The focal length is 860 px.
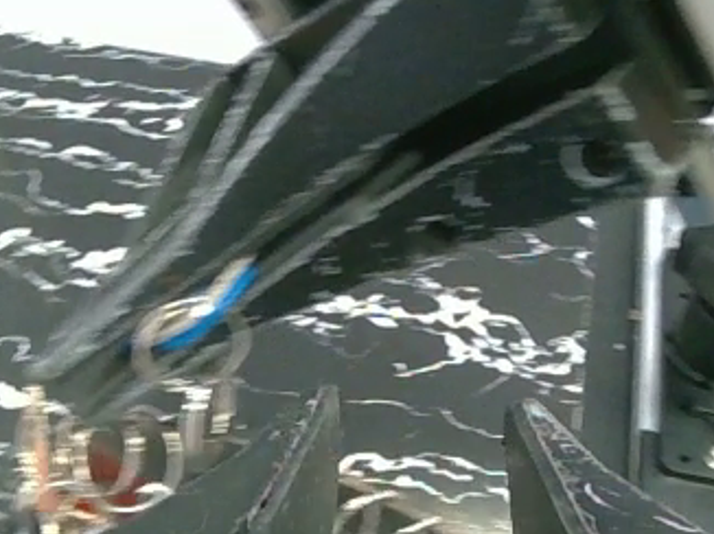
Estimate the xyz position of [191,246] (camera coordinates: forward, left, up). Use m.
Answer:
(0.153, 0.029, 0.003)

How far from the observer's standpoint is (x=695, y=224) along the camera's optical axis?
488 mm

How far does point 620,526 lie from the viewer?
0.084 meters

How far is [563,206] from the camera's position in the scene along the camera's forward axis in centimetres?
14.0

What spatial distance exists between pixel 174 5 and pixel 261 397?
0.450 meters

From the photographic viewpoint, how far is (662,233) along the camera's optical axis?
66.4cm

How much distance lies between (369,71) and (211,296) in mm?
50

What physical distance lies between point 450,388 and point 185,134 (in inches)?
15.64

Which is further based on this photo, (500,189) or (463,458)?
(463,458)

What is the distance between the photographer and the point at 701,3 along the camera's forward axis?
0.133 metres

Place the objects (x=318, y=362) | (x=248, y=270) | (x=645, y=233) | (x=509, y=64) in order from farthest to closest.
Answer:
(x=645, y=233), (x=318, y=362), (x=248, y=270), (x=509, y=64)

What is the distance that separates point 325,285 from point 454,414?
407 millimetres

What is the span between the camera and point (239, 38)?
2.774 ft

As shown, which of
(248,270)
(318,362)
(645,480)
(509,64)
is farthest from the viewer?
(318,362)

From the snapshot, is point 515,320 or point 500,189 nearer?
point 500,189

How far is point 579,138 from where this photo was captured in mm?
132

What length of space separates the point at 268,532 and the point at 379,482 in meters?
0.439

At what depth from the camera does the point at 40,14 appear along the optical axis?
865mm

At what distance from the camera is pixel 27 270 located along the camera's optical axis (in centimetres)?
63.2

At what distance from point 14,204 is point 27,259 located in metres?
0.061

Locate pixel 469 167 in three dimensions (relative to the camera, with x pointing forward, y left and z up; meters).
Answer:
(0.142, -0.019, 0.016)

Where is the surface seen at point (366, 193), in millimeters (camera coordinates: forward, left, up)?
(152, -2, 13)

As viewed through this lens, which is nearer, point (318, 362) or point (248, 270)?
point (248, 270)
